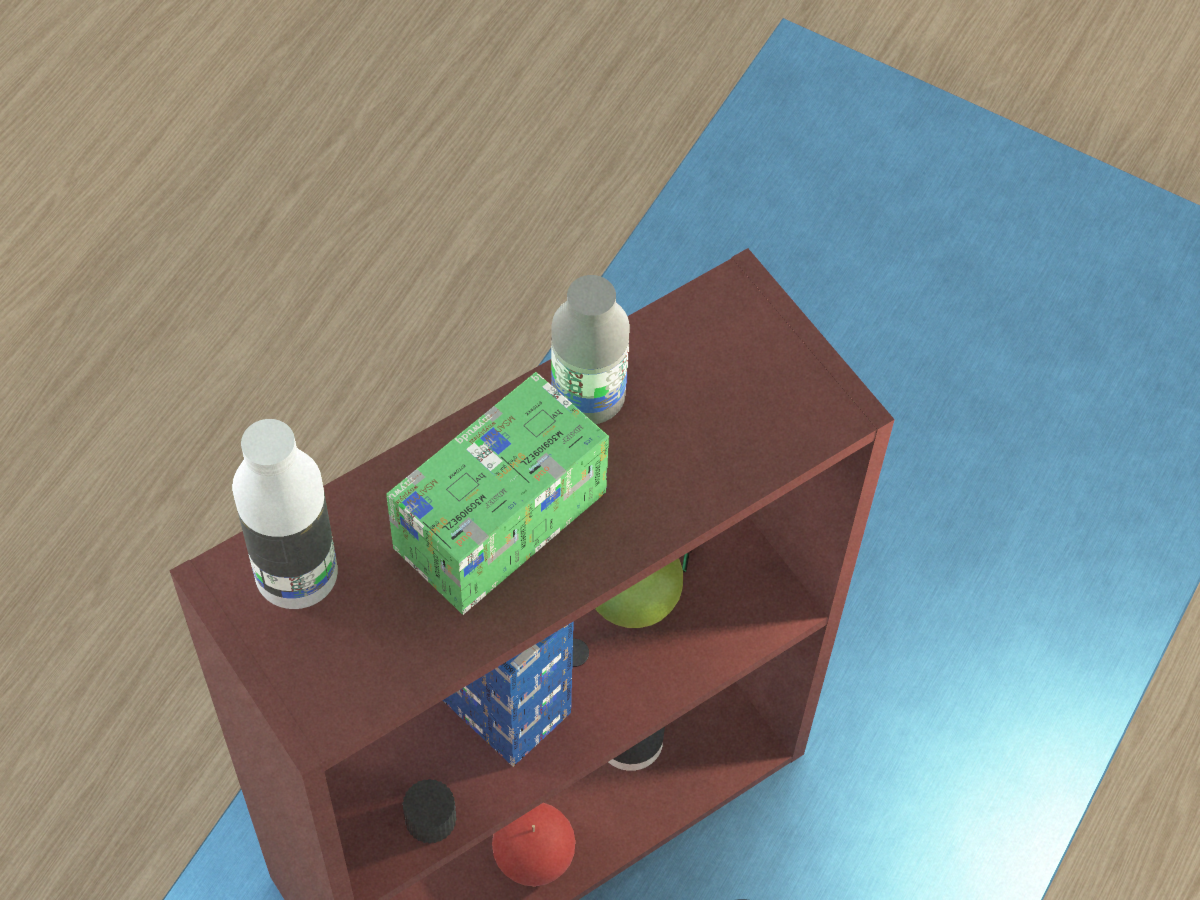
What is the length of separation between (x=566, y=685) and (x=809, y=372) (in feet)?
0.991

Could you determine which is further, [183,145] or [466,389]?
[183,145]

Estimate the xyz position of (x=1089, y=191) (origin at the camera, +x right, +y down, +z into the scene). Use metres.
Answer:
(0.502, -0.265, 2.256)

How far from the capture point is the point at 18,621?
273.1cm

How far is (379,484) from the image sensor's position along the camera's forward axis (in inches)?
55.37

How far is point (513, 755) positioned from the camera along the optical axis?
1.595 meters

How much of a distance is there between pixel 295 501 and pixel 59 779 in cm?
149.5

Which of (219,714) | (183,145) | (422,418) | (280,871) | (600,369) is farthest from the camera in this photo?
(183,145)

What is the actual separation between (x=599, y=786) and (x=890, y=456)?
44.0cm

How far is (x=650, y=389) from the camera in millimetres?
1446

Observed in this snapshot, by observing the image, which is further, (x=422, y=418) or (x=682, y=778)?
(x=422, y=418)

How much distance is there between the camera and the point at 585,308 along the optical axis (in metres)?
1.339

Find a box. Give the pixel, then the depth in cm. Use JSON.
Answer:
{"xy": [498, 492], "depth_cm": 132.2}

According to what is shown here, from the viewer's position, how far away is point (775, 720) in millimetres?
1917

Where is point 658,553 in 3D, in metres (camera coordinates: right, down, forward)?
(0.037, 0.065, 1.386)

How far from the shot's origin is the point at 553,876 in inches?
71.95

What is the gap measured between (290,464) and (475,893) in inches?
28.45

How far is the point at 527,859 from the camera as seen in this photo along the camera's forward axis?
181.3 centimetres
